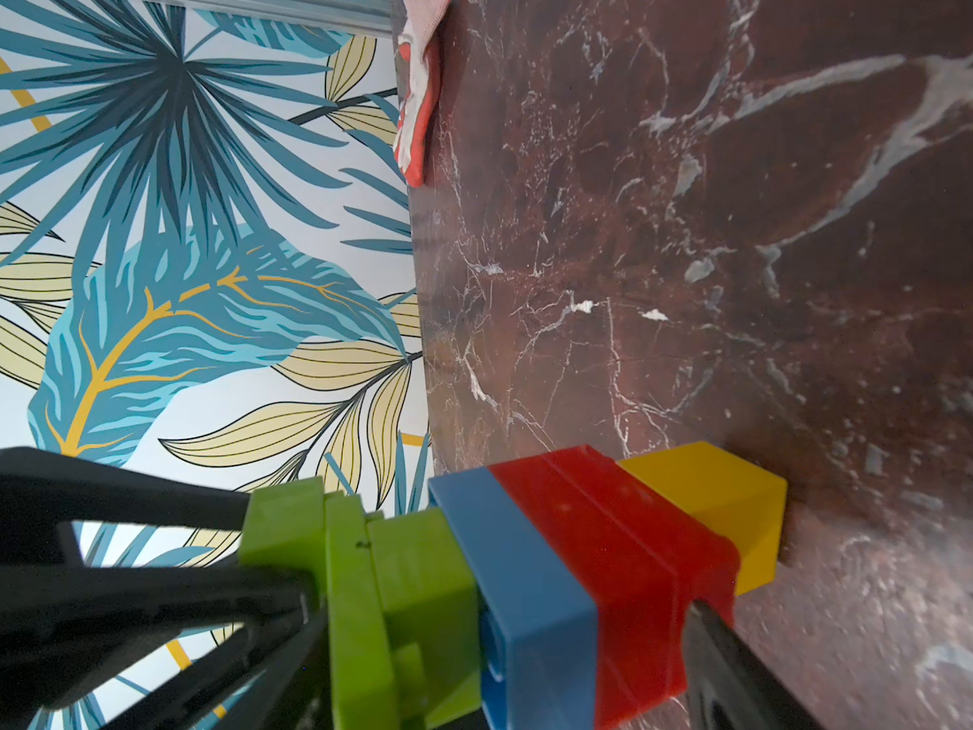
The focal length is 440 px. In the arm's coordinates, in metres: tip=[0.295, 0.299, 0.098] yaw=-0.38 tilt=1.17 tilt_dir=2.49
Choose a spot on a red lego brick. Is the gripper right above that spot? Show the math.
Red lego brick: at (624, 576)
Where the gripper would land: (802, 528)
Offset right in the image ≈ 0.008 m, after correcting for the viewing angle (in raw pixels, the point is left of the landing spot)
Offset up in the image ≈ 0.010 m, after correcting for the viewing angle (in raw pixels, the point is below the landing spot)
Image right, in the arm's axes = (cos(yaw), sin(yaw)) = (cos(-0.38), sin(-0.38)) = (0.929, -0.371)
Image up, in the arm's axes = (-sin(yaw), cos(yaw)) = (0.371, 0.929)
Move = offset right × image right + offset up × image up = 0.008 × (0.929, -0.371) + 0.010 × (0.371, 0.929) = (0.011, 0.006) m
New position = tip + move = (0.295, 0.299) + (0.011, 0.006) = (0.306, 0.305) m
Distance to move = √(0.011² + 0.006²) = 0.013 m
Lined up (within 0.02 m)? 0.013 < 0.02, so yes
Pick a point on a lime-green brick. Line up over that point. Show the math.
Lime-green brick: at (428, 593)
Where the gripper would land: (802, 528)
Offset right in the image ≈ -0.005 m
Offset up in the image ≈ 0.009 m, after correcting for the viewing angle (in raw pixels, the point is below the landing spot)
Image right, in the arm's axes = (cos(yaw), sin(yaw)) = (cos(-0.38), sin(-0.38)) = (0.929, -0.371)
Image up, in the arm's axes = (-sin(yaw), cos(yaw)) = (0.371, 0.929)
Move = offset right × image right + offset up × image up = -0.005 × (0.929, -0.371) + 0.009 × (0.371, 0.929) = (-0.001, 0.010) m
New position = tip + move = (0.295, 0.299) + (-0.001, 0.010) = (0.294, 0.309) m
Distance to move = √((-0.001)² + 0.010²) = 0.010 m
Lined up already (within 0.02 m)? 0.010 < 0.02, so yes
